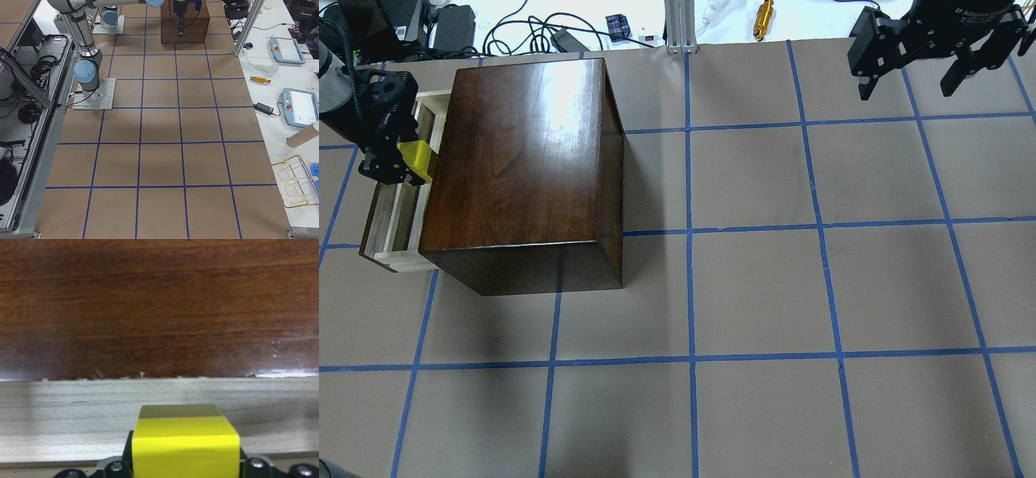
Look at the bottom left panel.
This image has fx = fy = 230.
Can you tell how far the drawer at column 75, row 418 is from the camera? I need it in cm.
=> 20 cm
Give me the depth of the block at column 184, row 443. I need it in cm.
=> 11 cm
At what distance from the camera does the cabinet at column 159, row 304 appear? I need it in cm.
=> 11 cm
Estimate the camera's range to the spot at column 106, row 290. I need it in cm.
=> 11 cm
